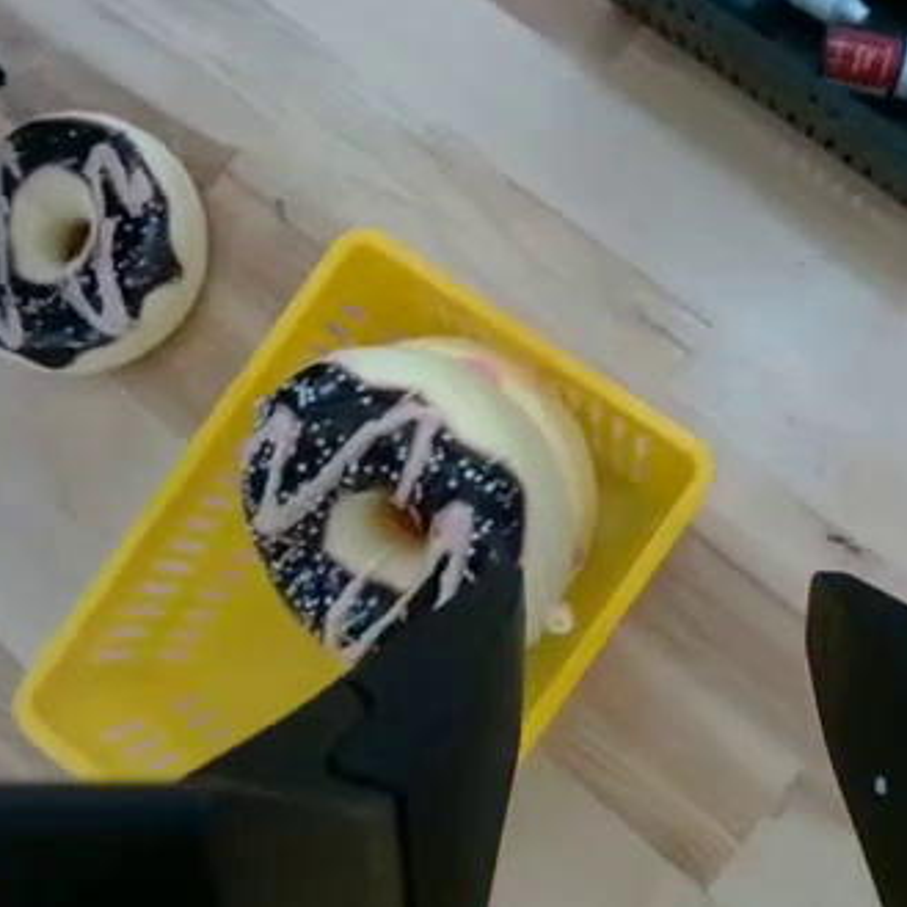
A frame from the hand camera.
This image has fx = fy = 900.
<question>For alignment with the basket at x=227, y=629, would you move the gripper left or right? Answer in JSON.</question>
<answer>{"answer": "left"}</answer>
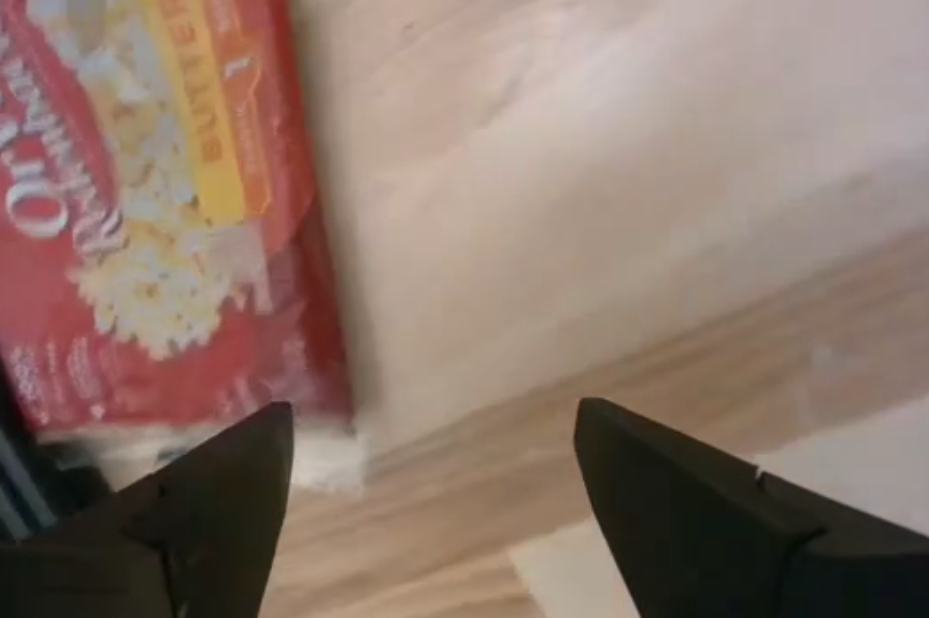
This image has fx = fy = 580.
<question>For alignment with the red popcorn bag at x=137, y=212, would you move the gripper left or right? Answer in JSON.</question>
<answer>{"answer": "left"}</answer>
